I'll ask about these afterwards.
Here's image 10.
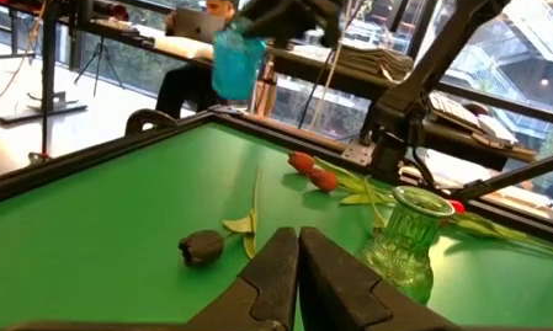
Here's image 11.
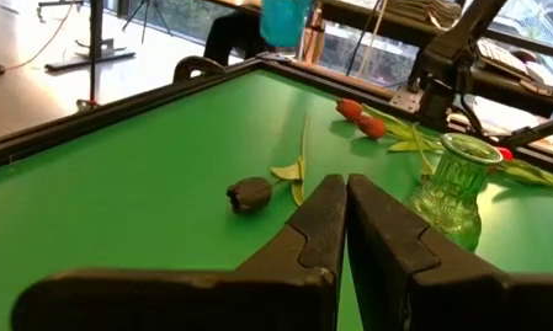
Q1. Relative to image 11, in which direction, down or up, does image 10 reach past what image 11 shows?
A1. Up.

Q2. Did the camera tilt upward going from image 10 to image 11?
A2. No.

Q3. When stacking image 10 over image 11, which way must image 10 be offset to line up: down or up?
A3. Up.

